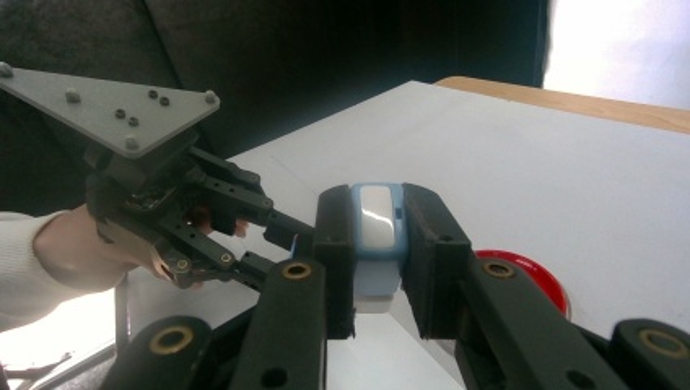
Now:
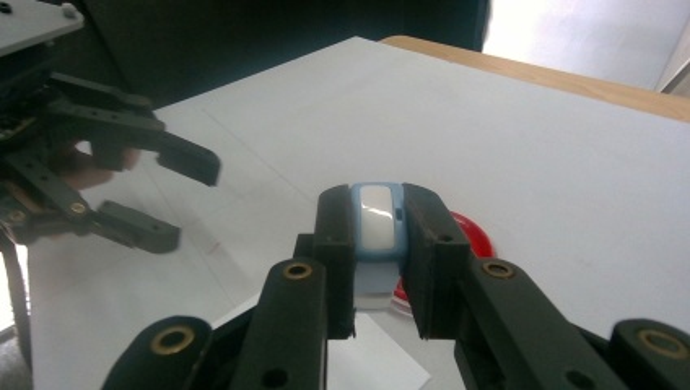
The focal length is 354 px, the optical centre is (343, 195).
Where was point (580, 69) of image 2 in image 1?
[658, 95]
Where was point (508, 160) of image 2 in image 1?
[577, 199]
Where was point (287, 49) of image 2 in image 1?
[345, 94]
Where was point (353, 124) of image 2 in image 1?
[412, 166]
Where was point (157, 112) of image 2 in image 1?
[231, 159]
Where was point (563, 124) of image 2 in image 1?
[639, 160]
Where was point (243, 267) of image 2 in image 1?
hidden
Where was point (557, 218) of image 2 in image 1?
[638, 262]
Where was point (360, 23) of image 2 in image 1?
[415, 66]
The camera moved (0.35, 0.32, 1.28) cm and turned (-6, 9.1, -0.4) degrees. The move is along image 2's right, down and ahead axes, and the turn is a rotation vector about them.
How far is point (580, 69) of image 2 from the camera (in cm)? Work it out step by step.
Match in image 1: (658, 95)
Lens distortion: small
Corrected for the turn = (658, 95) rotated by (6, -9.1, 0.4) degrees = (578, 70)
Parallax in x = 578 − 580 = -2 px, too small to triangulate
Estimated depth ≈ 138.6 cm
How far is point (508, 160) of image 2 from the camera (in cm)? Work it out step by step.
Match in image 1: (577, 199)
Lens distortion: small
Corrected for the turn = (577, 199) rotated by (6, -9.1, 0.4) degrees = (504, 164)
Parallax in x = 504 − 508 = -4 px, too small to triangulate
Estimated depth ≈ 29.7 cm
